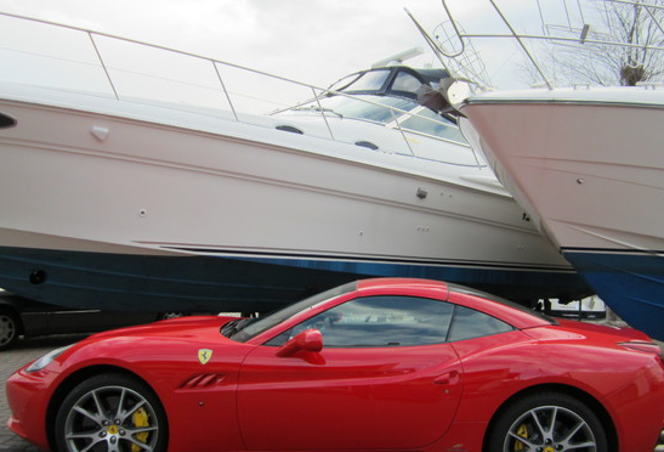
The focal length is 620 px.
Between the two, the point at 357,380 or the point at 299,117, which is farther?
the point at 299,117

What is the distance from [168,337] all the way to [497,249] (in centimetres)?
616

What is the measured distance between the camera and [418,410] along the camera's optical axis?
340 cm

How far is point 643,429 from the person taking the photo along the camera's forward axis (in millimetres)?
3417

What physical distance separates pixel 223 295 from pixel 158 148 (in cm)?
202

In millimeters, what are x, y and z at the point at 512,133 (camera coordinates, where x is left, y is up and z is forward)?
(-1971, 1011, 6763)

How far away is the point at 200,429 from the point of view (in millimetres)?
3512

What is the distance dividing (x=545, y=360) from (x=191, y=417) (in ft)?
6.62

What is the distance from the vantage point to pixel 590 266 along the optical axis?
23.3 feet

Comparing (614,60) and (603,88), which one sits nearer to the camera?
(603,88)

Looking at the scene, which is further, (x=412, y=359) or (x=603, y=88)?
(x=603, y=88)

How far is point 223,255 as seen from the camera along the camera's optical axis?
724 cm

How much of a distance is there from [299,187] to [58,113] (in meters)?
2.66

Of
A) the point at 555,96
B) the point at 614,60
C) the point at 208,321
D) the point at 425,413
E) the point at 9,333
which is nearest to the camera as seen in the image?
the point at 425,413

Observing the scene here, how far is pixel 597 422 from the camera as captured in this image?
3403 millimetres

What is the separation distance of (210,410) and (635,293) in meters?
5.57

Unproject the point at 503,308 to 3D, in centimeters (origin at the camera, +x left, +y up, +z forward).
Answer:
(-106, -51, 382)

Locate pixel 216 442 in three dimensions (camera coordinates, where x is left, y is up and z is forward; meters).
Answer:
(0.65, -1.22, 3.51)

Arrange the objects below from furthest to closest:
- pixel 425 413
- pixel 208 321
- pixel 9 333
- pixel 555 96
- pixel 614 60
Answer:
pixel 614 60
pixel 9 333
pixel 555 96
pixel 208 321
pixel 425 413

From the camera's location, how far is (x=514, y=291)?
9.47 metres

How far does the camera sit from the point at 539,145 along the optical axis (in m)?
6.74

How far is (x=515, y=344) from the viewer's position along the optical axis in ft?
11.7

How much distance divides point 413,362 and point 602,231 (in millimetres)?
4363
